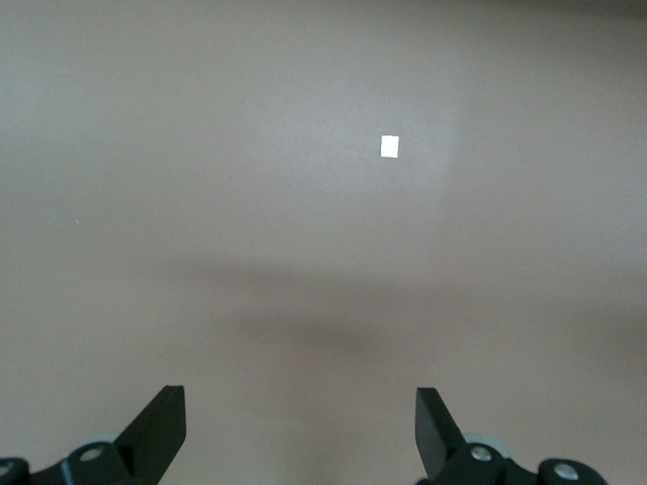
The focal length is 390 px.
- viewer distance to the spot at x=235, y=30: 53.3 cm
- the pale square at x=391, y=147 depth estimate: 55.4 cm
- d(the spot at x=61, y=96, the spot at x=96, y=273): 25.8 cm
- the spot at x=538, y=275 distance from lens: 57.9 cm
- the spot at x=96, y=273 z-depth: 58.8 cm
